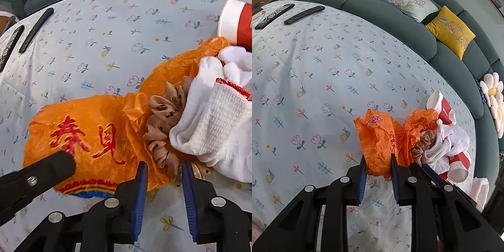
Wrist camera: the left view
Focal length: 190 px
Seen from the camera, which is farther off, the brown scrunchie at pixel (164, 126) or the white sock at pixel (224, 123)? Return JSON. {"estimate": "brown scrunchie"}
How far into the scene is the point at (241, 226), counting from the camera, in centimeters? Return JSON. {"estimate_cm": 5.3}
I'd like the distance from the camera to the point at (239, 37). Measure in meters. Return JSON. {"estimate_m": 0.140}
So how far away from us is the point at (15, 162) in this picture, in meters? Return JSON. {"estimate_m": 0.260}
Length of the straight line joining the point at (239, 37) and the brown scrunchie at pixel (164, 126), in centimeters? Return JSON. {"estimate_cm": 11.9}
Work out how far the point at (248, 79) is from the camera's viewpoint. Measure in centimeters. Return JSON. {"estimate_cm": 10.8}
